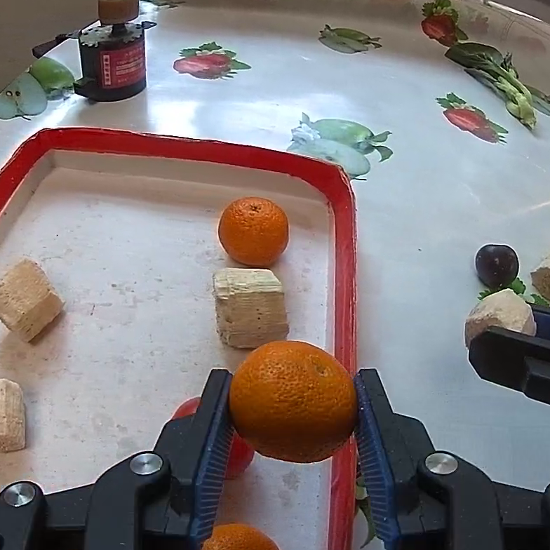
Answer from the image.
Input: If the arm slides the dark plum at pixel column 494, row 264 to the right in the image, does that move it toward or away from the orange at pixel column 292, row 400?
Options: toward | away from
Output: away from
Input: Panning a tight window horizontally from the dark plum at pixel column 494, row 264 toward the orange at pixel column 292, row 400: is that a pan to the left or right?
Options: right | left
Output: left
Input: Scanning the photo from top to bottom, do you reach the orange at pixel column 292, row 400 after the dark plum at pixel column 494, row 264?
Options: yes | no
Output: yes
